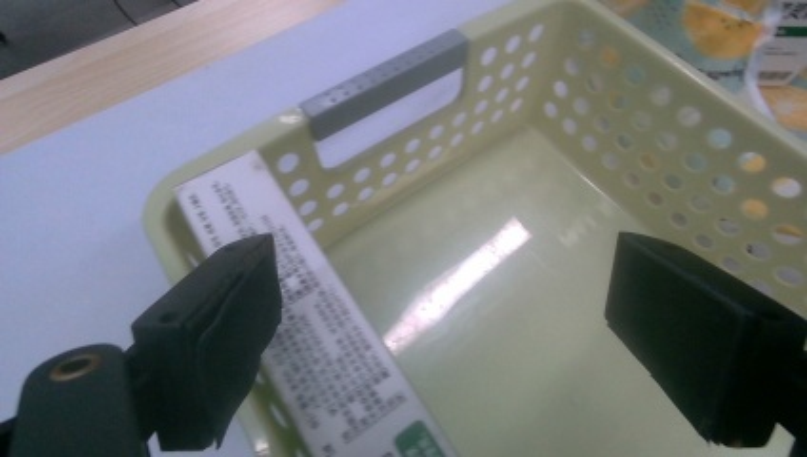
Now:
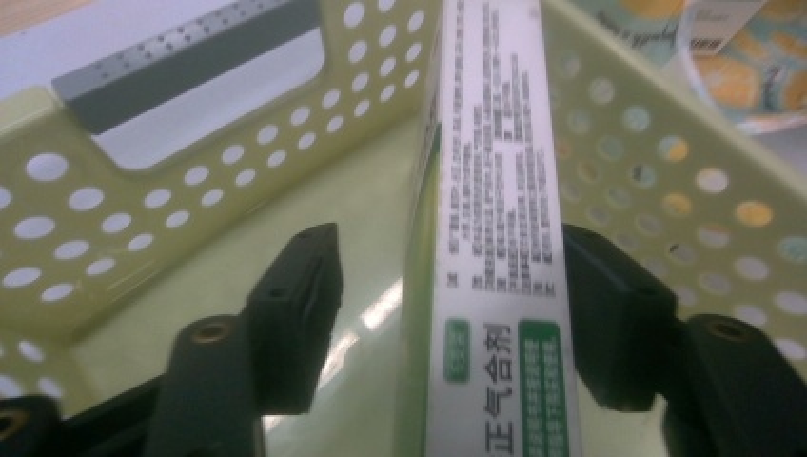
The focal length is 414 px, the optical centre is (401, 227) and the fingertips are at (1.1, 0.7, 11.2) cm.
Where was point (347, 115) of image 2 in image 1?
[466, 133]
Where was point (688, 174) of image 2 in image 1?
[761, 180]
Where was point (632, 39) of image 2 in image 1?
[706, 74]
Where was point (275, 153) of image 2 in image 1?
[412, 160]
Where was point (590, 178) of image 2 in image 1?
[675, 186]
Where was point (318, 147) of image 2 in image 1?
[441, 157]
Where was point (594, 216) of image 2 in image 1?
[675, 219]
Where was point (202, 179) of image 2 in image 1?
[365, 178]
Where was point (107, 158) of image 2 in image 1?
[318, 159]
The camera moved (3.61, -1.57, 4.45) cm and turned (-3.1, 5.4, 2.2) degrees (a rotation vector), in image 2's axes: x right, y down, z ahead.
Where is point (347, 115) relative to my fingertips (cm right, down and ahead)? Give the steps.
In image 1: (466, 133)
Lens distortion: small
Corrected for the turn = (466, 133) rotated by (3.1, -5.4, -2.2) degrees = (423, 108)
Shift in x = 423 − 347 = 76 px
Pixels from centre = 423 − 401 = 22 px
Depth = (focal length × move right − pixels from centre × move ahead) / shift = (414 × 3.61 − 22 × 4.45) / 76 = (1494.54 − 97.9) / 76 = 1396.64 / 76 = 18.4 cm
Right of the camera = (x − centre x) × depth / focal length = (347 − 401) × 18.4 / 414 = -2.4 cm
Down from the camera = (y − centre y) × depth / focal length = (115 − 227) × 18.4 / 414 = -5.0 cm
Offset = (right, down, depth) − fingertips = (-2.4, -5.0, 18.4) − (1.1, 0.7, 11.2) = (-3.5, -5.7, 7.2) cm
Between the fingers? no
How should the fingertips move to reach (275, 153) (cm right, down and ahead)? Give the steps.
In image 1: (412, 160)
Lens distortion: small
Corrected for the turn = (412, 160) rotated by (3.1, -5.4, -2.2) degrees = (370, 137)
Shift in x = 370 − 275 = 95 px
Pixels from centre = 370 − 401 = -31 px
Depth = (focal length × move right − pixels from centre × move ahead) / shift = (414 × 3.61 − (-31) × 4.45) / 95 = (1494.54 − (-137.95)) / 95 = 1632.49 / 95 = 17.2 cm
Right of the camera = (x − centre x) × depth / focal length = (275 − 401) × 17.2 / 414 = -5.2 cm
Down from the camera = (y − centre y) × depth / focal length = (153 − 227) × 17.2 / 414 = -3.1 cm
Offset = (right, down, depth) − fingertips = (-5.2, -3.1, 17.2) − (1.1, 0.7, 11.2) = (-6.3, -3.8, 6.0) cm
Between the fingers? no
